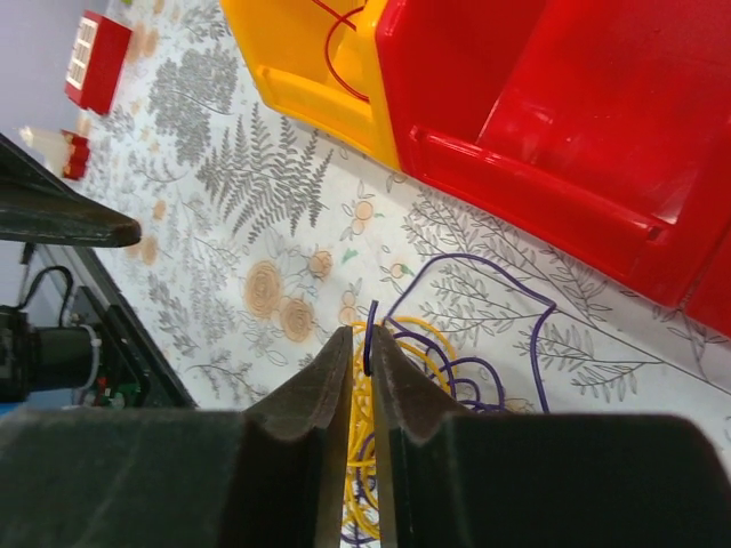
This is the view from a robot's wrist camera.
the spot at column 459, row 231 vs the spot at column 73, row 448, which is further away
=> The spot at column 459, row 231, by depth.
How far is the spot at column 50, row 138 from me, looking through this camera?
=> Close to 52.5 cm.
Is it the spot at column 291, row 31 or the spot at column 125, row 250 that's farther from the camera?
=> It would be the spot at column 125, row 250.
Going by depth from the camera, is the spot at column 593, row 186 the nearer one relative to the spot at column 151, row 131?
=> yes
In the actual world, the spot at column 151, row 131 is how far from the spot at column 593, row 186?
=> About 41.3 cm.
